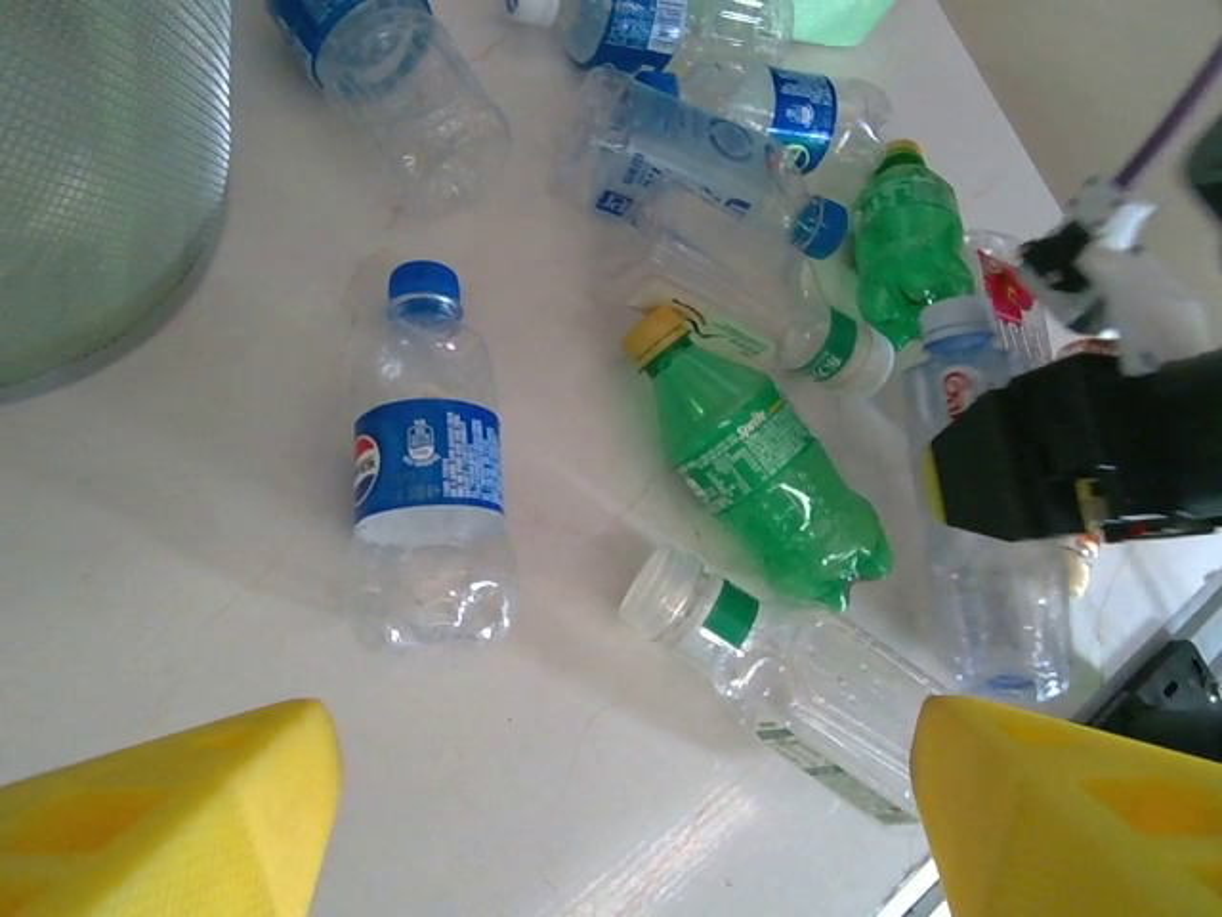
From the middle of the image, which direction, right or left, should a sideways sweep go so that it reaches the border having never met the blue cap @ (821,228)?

Left.

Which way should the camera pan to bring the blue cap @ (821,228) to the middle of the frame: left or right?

Right.

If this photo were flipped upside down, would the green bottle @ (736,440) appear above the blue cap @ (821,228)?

Yes.

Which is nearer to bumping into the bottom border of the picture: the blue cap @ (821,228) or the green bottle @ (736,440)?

The green bottle.

